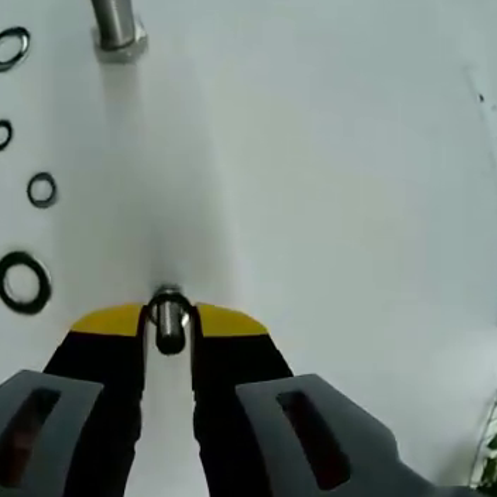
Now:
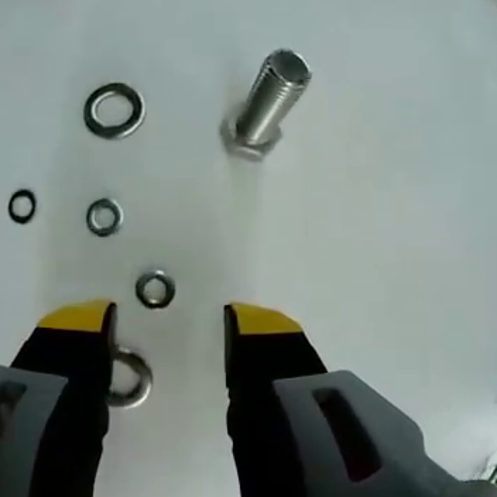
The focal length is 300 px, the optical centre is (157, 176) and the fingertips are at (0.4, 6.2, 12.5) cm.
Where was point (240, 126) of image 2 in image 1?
[103, 32]
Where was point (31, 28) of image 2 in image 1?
out of view
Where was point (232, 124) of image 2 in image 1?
[98, 34]
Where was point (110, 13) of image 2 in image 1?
out of view
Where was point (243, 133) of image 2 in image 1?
[108, 38]
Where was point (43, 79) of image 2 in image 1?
out of view
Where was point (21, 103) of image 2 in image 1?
out of view
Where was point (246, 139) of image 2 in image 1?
[111, 43]
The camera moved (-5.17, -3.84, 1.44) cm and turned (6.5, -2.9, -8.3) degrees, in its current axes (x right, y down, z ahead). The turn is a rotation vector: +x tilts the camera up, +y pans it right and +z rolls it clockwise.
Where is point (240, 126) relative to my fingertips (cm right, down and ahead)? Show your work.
In image 1: (103, 32)
Lens distortion: significant, but it mostly cancels in the depth
Corrected for the turn = (103, 32) rotated by (-6.5, 2.9, 8.3) degrees = (138, 68)
Shift in x = 138 - 240 = -102 px
Pixels from centre = 138 - 157 = -19 px
Depth = (focal length * move right - pixels from centre * move ahead) / shift = (300 * (-5.17) - (-19) * 1.44) / (-102) = (-1551 - (-27.36)) / (-102) = -1523.64 / (-102) = 14.9 cm
Right of the camera ~ 4.3 cm
Down from the camera ~ -2.6 cm
From the fingertips = (right, down, depth) - fingertips = (4.3, -2.6, 14.9) - (0.4, 6.2, 12.5) = (3.9, -8.8, 2.4) cm
Is that point where the fingertips would close? no
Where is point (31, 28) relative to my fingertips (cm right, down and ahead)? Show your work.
In image 1: out of view, so can't triangulate
Depth ~ 18.7 cm
Right of the camera ~ -9.2 cm
Down from the camera ~ -10.8 cm
From the fingertips = (right, down, depth) - fingertips = (-9.2, -10.8, 18.7) - (0.4, 6.2, 12.5) = (-9.6, -17.0, 6.2) cm
Is that point where the fingertips would close? no
